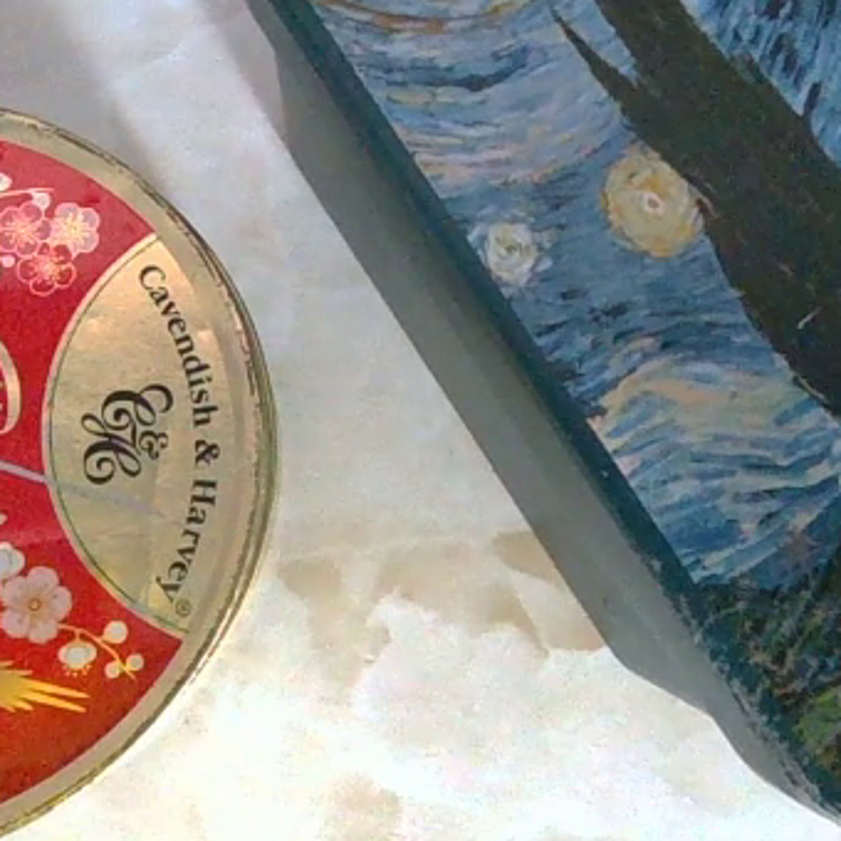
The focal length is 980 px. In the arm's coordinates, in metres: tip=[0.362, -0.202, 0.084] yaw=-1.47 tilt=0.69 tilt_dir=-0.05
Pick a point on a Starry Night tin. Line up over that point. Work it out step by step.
Starry Night tin: pixel (765, 144)
Where the gripper would land: (381, 598)
Offset right in the image: about 0.035 m
Offset up in the image: about 0.052 m
Image right, in the arm's axes = (cos(yaw), sin(yaw)) = (cos(-1.47), sin(-1.47)) = (0.101, -0.995)
Image up, in the arm's axes = (-sin(yaw), cos(yaw)) = (0.995, 0.101)
Move = offset right * image right + offset up * image up = 0.035 * (0.101, -0.995) + 0.052 * (0.995, 0.101) = (0.055, -0.030) m
New position = tip + move = (0.362, -0.202) + (0.055, -0.030) = (0.417, -0.232) m
Length of the move = sqrt(0.055^2 + (-0.030)^2) = 0.063 m
Already lined up (within 0.02 m)? 0.063 >= 0.02, so no
